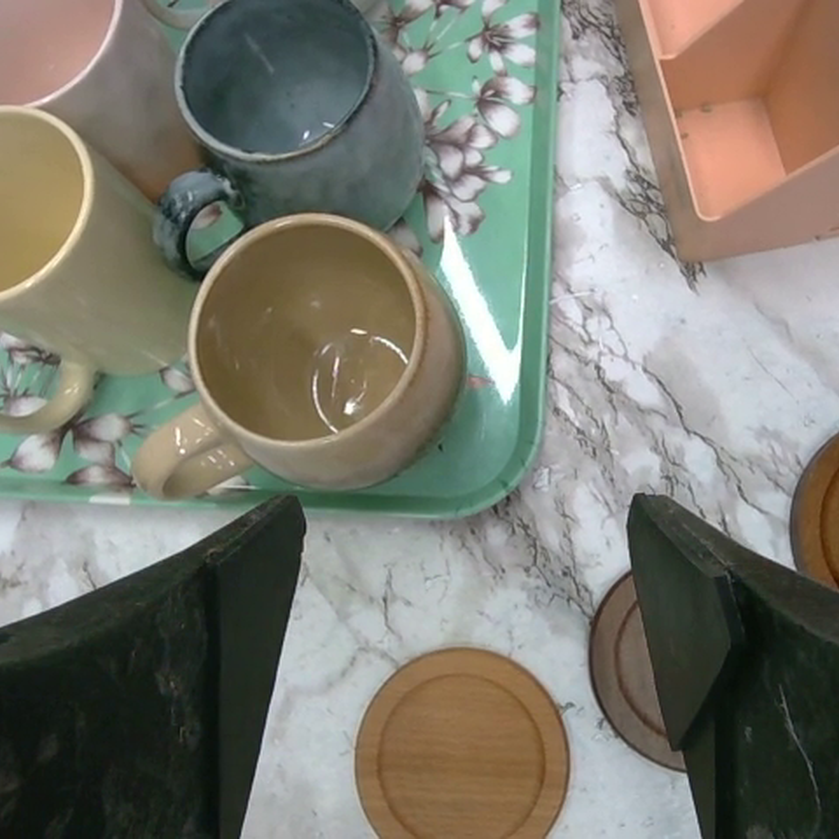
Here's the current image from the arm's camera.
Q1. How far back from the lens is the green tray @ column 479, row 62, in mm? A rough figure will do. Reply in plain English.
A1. The camera is 357 mm from the green tray.

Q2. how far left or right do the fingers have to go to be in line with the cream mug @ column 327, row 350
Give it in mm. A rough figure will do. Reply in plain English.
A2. Just about 66 mm left.

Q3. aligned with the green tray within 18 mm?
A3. No.

